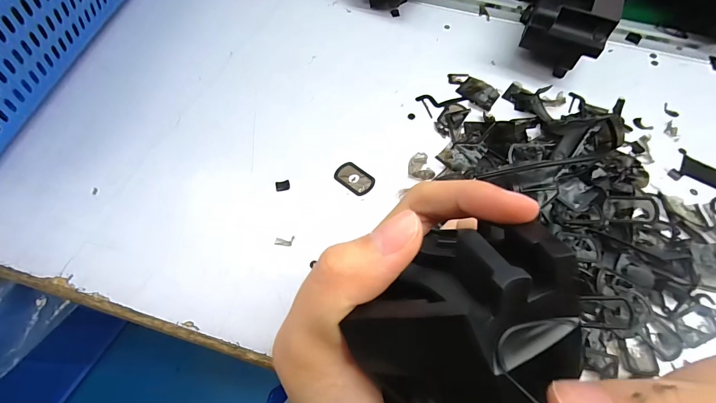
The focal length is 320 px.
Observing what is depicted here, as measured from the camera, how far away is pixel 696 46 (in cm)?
27.6

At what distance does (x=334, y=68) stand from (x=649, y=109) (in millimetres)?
233

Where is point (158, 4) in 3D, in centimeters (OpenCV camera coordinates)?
(-16.7, -16.5, 27.0)

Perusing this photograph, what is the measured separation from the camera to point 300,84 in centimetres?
23.8

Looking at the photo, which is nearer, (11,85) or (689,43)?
(11,85)

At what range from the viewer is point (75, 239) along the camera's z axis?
17.6 centimetres

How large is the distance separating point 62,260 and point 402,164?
19.6 cm

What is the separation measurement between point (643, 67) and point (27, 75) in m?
0.430

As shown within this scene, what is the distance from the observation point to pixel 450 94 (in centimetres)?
23.5

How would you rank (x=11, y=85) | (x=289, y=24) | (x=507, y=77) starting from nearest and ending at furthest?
(x=11, y=85)
(x=507, y=77)
(x=289, y=24)

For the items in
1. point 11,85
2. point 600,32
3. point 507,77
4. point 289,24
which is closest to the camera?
point 11,85

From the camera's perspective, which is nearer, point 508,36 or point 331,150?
point 331,150

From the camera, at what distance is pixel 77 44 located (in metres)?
0.224

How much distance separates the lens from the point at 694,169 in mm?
211

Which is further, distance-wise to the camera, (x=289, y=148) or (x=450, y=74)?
(x=450, y=74)

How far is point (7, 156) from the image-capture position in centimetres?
19.3

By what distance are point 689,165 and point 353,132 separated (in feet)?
0.731

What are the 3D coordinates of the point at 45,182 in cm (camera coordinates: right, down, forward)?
(-18.6, -1.1, 19.2)

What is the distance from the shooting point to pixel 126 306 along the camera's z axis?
0.160 m

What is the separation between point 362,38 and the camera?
0.263 metres

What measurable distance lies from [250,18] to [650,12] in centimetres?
36.5

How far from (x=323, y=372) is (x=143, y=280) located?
0.134m

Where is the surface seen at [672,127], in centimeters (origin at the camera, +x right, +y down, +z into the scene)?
(21.8, -5.1, 22.4)
